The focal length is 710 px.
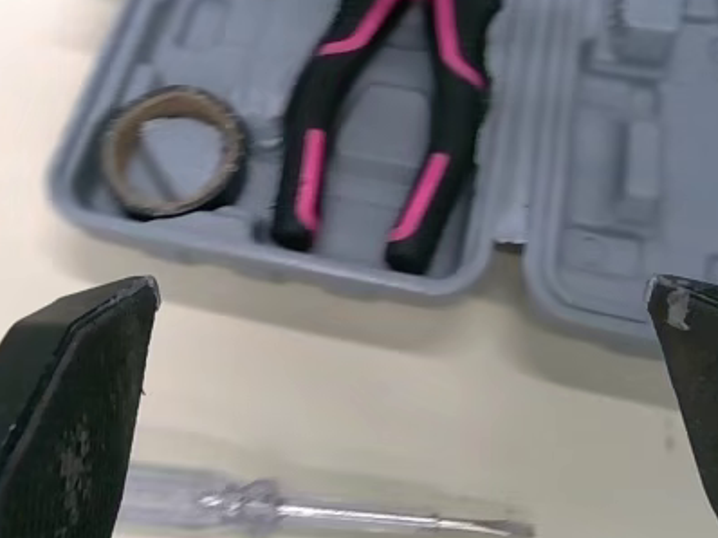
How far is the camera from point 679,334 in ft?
0.31

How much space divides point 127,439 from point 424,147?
13.7 centimetres

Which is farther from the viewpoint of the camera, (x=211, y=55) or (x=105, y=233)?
(x=211, y=55)

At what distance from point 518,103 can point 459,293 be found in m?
0.06

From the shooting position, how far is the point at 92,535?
7.5cm

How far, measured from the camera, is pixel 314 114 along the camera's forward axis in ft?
0.65

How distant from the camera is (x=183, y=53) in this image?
21.8cm

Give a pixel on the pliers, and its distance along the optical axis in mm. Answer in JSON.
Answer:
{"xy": [457, 37], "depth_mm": 204}

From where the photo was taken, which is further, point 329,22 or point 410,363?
point 329,22

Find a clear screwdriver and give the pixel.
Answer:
(305, 506)

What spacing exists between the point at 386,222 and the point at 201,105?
0.06 m

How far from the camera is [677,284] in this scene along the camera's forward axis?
94 mm

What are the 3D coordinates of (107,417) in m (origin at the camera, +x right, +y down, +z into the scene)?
(-0.028, 0.017, 0.080)

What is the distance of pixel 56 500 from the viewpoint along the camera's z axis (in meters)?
0.07

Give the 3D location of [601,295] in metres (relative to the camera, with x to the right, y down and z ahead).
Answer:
(0.059, 0.006, 0.174)

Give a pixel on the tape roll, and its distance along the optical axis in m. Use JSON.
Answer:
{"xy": [174, 150], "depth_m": 0.202}

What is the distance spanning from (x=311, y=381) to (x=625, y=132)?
0.11m

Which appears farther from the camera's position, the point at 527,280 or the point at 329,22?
the point at 329,22

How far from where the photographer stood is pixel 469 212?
193 millimetres

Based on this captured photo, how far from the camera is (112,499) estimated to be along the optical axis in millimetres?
82
